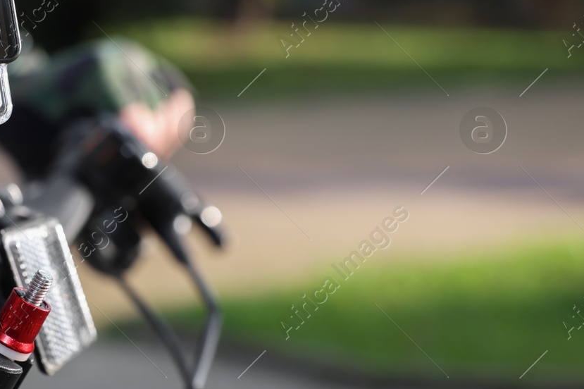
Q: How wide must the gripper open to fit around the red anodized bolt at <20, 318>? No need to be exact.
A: 1 cm
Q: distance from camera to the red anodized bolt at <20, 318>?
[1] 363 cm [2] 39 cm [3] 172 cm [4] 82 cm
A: 2
